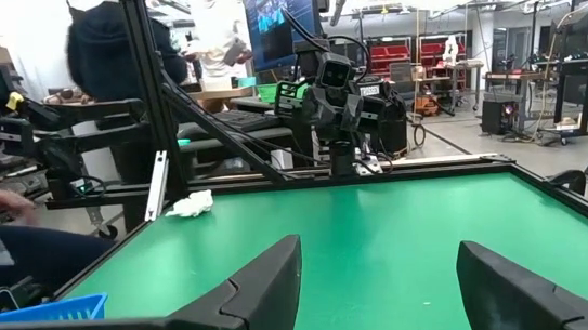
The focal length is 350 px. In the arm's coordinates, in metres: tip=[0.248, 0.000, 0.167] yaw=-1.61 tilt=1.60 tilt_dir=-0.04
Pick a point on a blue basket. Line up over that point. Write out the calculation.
Blue basket: pixel (79, 308)
Spot straight below the gripper: below the image
Error right in the image ≈ -0.273 m
Error up in the image ≈ 0.177 m
Image right, in the arm's axes = (cos(yaw), sin(yaw)) = (cos(-1.61), sin(-1.61)) = (-0.039, -0.999)
Image up, in the arm's axes = (-sin(yaw), cos(yaw)) = (0.999, -0.039)
Move = error right × image right + error up × image up = -0.273 × (-0.039, -0.999) + 0.177 × (0.999, -0.039) = (0.187, 0.266) m
Goal = tip + move = (0.248, 0.000) + (0.187, 0.266) = (0.435, 0.266) m
Length of the move = √(0.187² + 0.266²) = 0.325 m
Lined up to begin with (within 0.02 m)? 0.325 ≥ 0.02, so no
